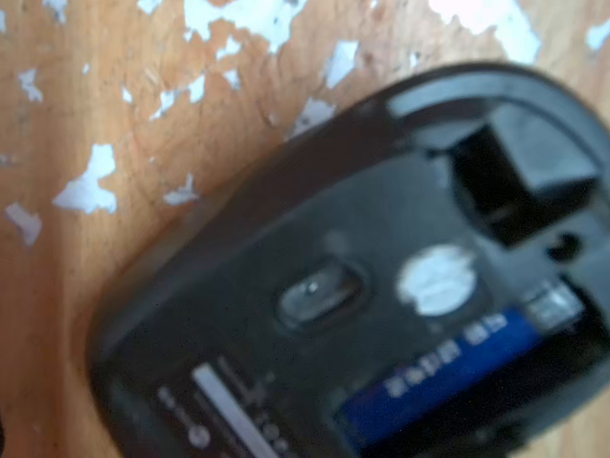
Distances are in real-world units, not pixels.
d(the spot at (434, 287), the spot at (186, 185)) - 4.9 cm
viewer distance to the spot at (98, 384) - 7.5 cm
which nearer the spot at (67, 413) or the spot at (5, 3) - the spot at (5, 3)
